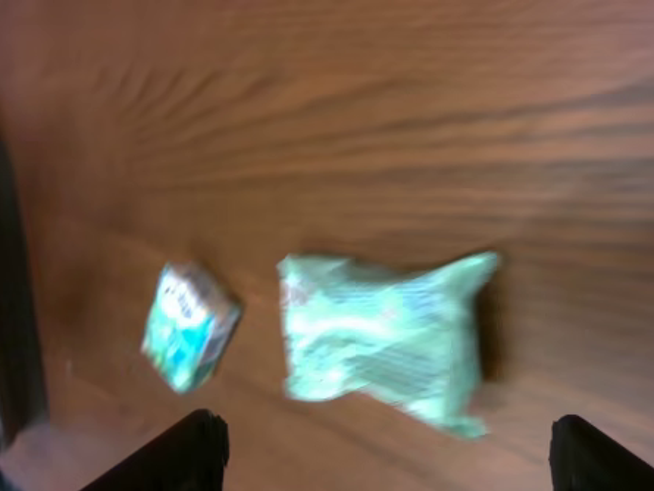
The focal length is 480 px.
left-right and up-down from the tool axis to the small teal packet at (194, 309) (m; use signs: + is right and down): [-0.125, 0.075]
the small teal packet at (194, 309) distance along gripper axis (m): 0.179
